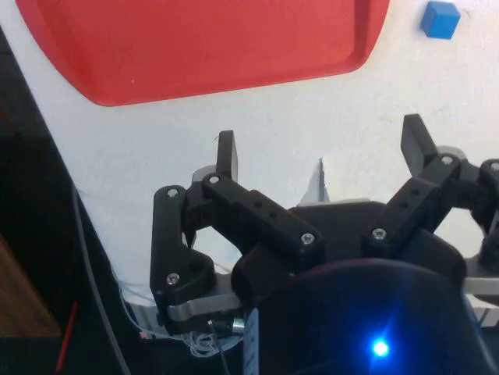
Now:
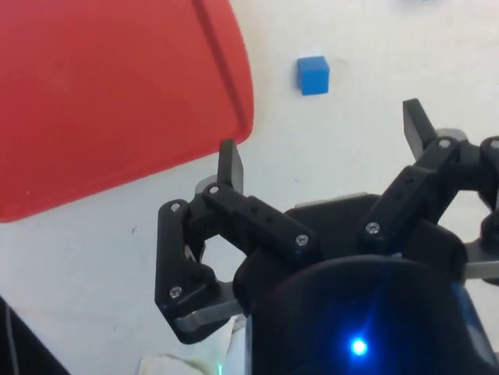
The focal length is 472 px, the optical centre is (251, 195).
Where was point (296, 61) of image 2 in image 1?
[427, 3]
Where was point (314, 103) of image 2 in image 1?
[428, 47]
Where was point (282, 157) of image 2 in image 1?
[378, 93]
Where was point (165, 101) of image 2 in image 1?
[293, 17]
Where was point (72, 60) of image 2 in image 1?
out of view
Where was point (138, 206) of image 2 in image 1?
[229, 115]
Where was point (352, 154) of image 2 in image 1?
[441, 102]
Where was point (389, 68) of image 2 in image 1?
out of view
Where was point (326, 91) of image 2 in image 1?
[449, 38]
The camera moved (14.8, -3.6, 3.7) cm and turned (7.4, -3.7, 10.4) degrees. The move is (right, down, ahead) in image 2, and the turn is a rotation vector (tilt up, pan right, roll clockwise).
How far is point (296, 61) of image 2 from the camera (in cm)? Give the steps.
Match in image 1: (427, 3)
Lens distortion: small
Without the rotation = (427, 3) rotated by (-7.4, 3.7, -10.4) degrees = (422, 37)
Disparity in x = 422 − 296 = 126 px
Pixels from centre = 422 − 251 = 171 px
Depth = (focal length × move right − pixels from centre × move ahead) / disparity = (472 × 14.8 − 171 × 3.7) / 126 = (6985.6 − 632.7) / 126 = 6352.9 / 126 = 50.4 cm
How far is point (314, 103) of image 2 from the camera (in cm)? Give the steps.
Match in image 1: (428, 47)
Lens distortion: small
Without the rotation = (428, 47) rotated by (-7.4, 3.7, -10.4) degrees = (432, 77)
Disparity in x = 432 − 314 = 118 px
Pixels from centre = 432 − 251 = 181 px
Depth = (focal length × move right − pixels from centre × move ahead) / disparity = (472 × 14.8 − 181 × 3.7) / 118 = (6985.6 − 669.7) / 118 = 6315.9 / 118 = 53.5 cm
